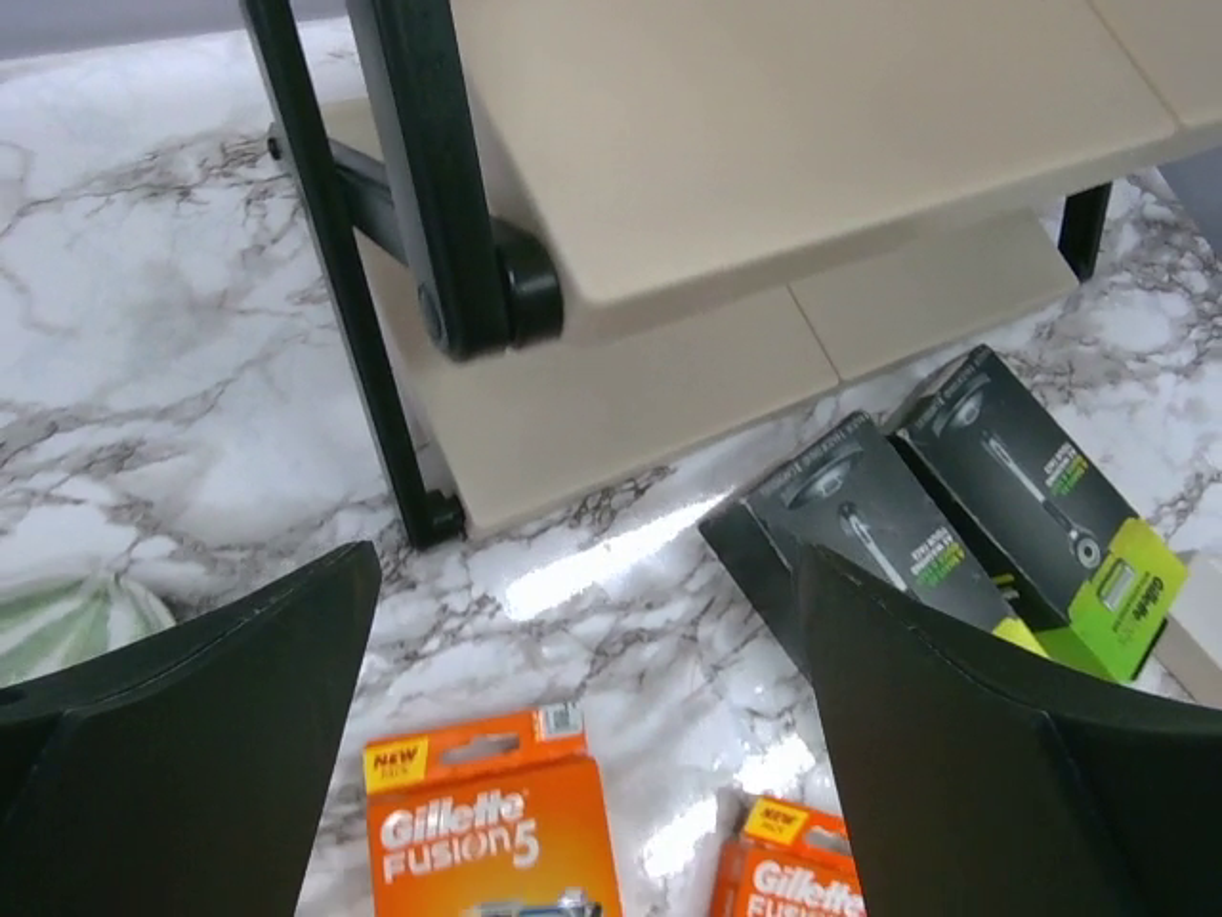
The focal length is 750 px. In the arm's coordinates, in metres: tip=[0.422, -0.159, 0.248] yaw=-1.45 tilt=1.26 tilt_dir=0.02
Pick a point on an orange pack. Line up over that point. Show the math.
Orange pack: at (485, 810)
Spot straight below the gripper: (465, 673)
Error right in the picture ≈ 0.010 m
Error up in the picture ≈ -0.059 m
Picture right, in the arm's axes = (cos(yaw), sin(yaw)) = (cos(-1.45), sin(-1.45)) = (0.121, -0.993)
Picture up, in the arm's axes = (-sin(yaw), cos(yaw)) = (0.993, 0.121)
Move = error right × picture right + error up × picture up = 0.010 × (0.121, -0.993) + (-0.059) × (0.993, 0.121) = (-0.057, -0.017) m
Goal = tip + move = (0.422, -0.159) + (-0.057, -0.017) = (0.365, -0.176) m
Length of the move = √((-0.057)² + (-0.017)²) = 0.059 m
Lined up to begin with (within 0.02 m)? 0.059 ≥ 0.02, so no
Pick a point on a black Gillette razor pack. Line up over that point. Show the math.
Black Gillette razor pack: at (1089, 574)
Spot straight below the gripper: (465, 673)
Error right in the picture ≈ 0.332 m
Error up in the picture ≈ 0.054 m
Picture right, in the arm's axes = (cos(yaw), sin(yaw)) = (cos(-1.45), sin(-1.45)) = (0.121, -0.993)
Picture up, in the arm's axes = (-sin(yaw), cos(yaw)) = (0.993, 0.121)
Move = error right × picture right + error up × picture up = 0.332 × (0.121, -0.993) + 0.054 × (0.993, 0.121) = (0.094, -0.323) m
Goal = tip + move = (0.422, -0.159) + (0.094, -0.323) = (0.516, -0.482) m
Length of the move = √(0.094² + (-0.323)²) = 0.336 m
Lined up to begin with (within 0.02 m)? 0.336 ≥ 0.02, so no
